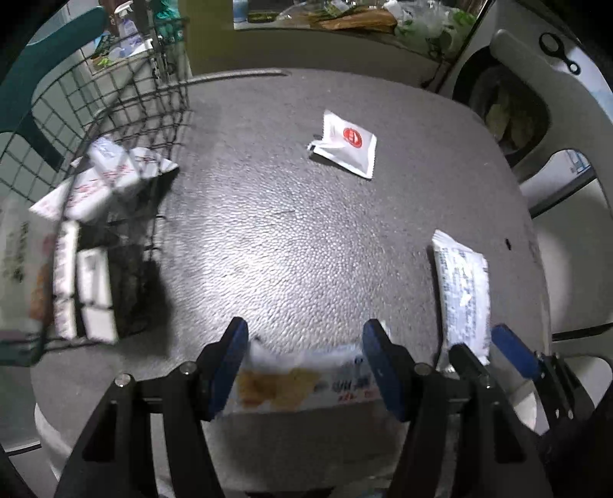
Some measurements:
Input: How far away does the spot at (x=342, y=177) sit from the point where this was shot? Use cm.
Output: It's roughly 23.2cm from the lens.
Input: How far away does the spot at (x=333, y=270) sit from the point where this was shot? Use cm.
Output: It's roughly 20.4cm from the lens.
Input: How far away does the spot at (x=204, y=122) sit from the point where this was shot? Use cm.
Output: It's roughly 24.5cm from the lens.
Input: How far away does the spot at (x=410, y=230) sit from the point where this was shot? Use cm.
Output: It's roughly 22.2cm from the lens.
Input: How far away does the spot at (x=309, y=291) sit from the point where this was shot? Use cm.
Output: It's roughly 19.6cm from the lens.
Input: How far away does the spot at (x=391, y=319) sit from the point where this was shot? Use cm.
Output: It's roughly 19.5cm from the lens.
